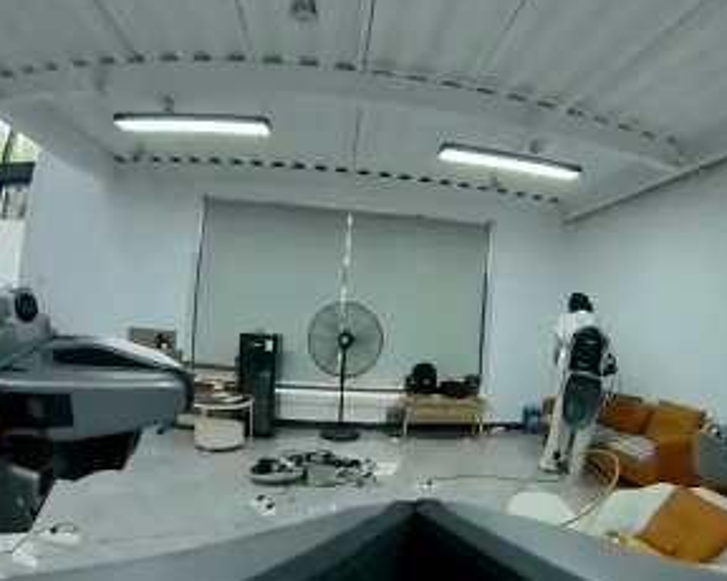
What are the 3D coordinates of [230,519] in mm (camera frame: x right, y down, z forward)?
(-880, 1439, 2184)

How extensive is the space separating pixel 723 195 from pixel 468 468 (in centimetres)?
331.3

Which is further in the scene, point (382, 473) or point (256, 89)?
point (382, 473)

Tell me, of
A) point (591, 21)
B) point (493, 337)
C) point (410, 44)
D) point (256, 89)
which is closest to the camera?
point (591, 21)

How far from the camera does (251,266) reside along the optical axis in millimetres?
4649

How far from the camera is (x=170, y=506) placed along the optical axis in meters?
2.25

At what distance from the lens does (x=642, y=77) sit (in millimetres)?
1952

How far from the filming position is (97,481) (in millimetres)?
2434

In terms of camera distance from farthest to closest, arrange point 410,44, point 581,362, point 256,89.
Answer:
1. point 581,362
2. point 256,89
3. point 410,44

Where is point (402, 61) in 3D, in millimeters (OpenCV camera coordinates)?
(227, -1514, 2335)

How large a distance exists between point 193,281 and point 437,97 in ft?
11.33

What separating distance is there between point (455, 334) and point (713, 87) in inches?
146.43

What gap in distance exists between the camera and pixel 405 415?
164.01 inches

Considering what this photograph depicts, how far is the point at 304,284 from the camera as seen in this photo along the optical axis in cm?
466.3

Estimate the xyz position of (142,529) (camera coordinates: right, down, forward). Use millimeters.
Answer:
(-1353, 1381, 1912)

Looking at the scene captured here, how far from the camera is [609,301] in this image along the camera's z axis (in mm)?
3810

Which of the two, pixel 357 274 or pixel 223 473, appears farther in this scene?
pixel 357 274

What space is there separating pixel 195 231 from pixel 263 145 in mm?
1389

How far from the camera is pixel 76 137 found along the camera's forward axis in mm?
3522

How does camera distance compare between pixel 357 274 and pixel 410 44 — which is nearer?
pixel 410 44

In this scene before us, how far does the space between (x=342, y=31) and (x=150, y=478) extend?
338.8cm

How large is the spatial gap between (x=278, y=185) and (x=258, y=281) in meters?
1.19

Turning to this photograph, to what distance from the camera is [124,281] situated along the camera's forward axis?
4.41 meters
